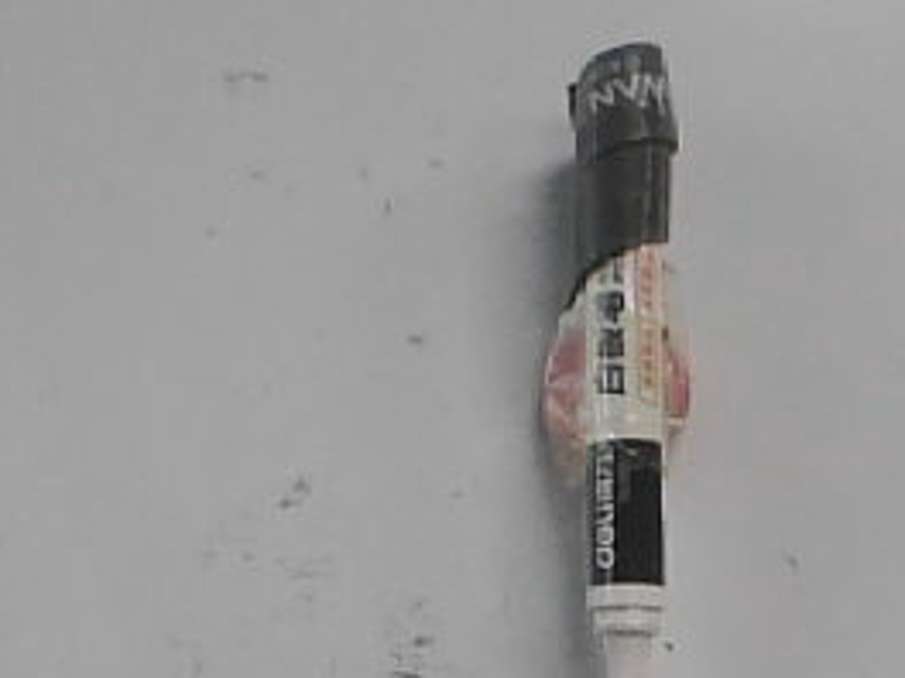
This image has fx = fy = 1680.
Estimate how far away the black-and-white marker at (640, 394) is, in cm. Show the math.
True size ≈ 1.6 cm
Endpoints: (585, 396), (671, 394)
Apparent size = sqrt((671 - 585)^2 + (396 - 394)^2) = 86 px
Distance = focal length * true size / apparent size = 1680 * 1.6 / 86 = 31.3 cm
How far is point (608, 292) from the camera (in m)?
0.322
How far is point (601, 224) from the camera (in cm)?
32.6
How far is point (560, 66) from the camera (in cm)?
36.0
